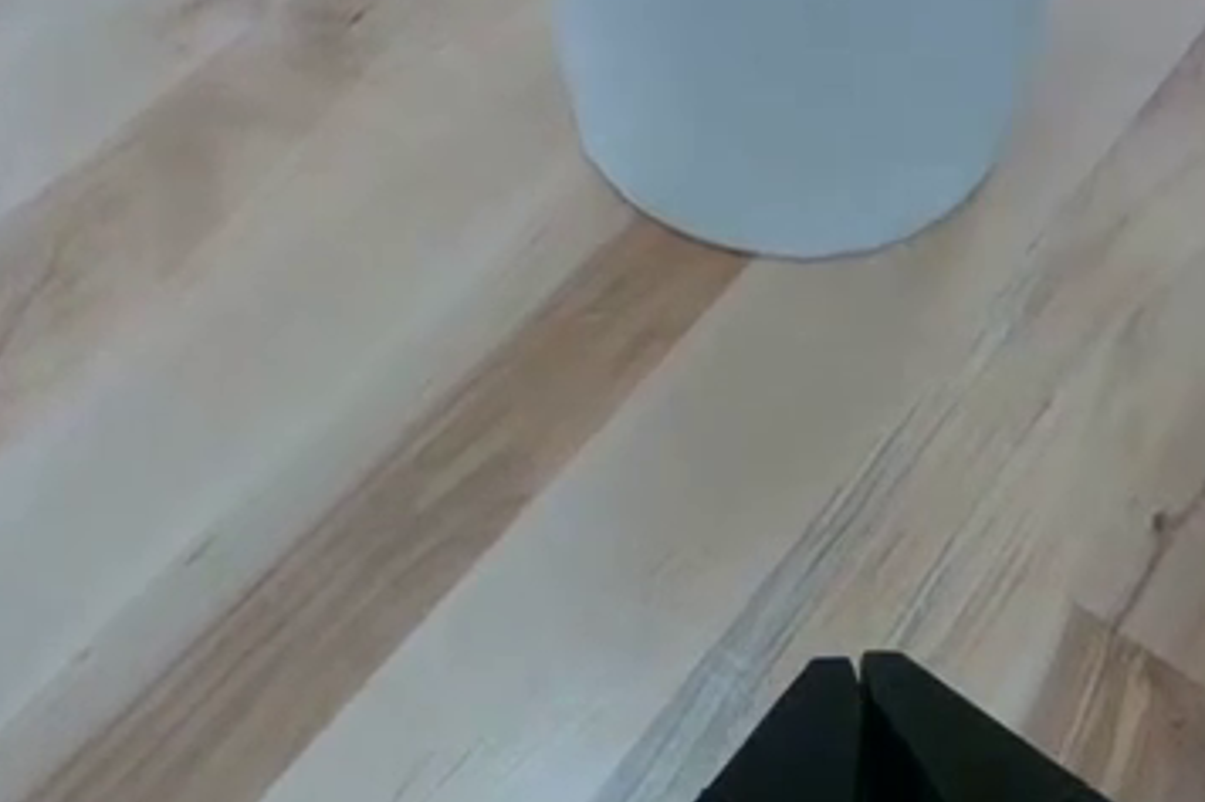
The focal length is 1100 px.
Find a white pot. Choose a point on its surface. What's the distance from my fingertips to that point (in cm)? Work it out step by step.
Where the fingertips would meet: at (853, 704), depth ~ 11.0 cm
White pot: at (810, 45), depth ~ 17.6 cm
Forward = object depth - fingertip depth = 17.6 - 11.0 = 6.6 cm
Right of the fingertips ~ -0.1 cm
Down from the fingertips ~ -9.4 cm
Straight-line distance = sqrt(forward**2 + right**2 + down**2) = sqrt(6.6**2 + (-0.1)**2 + (-9.4)**2) = 11.5 cm
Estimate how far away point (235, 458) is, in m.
0.205
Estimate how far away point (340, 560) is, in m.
0.197
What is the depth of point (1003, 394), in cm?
21.3
